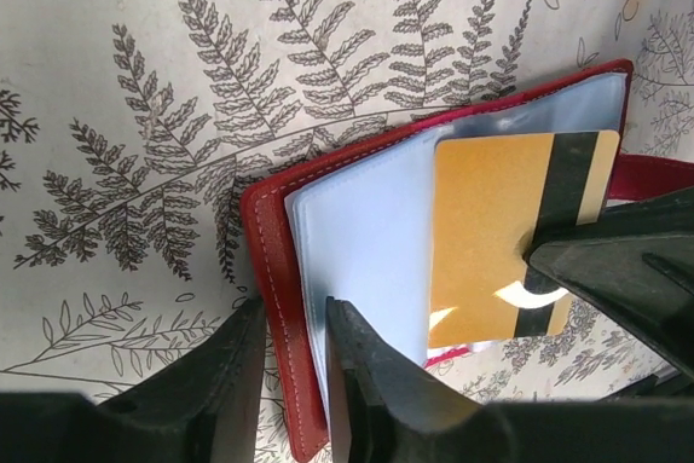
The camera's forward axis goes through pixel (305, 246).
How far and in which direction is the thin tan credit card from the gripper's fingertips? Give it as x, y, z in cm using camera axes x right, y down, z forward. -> (7.0, -3.8, 1.3)
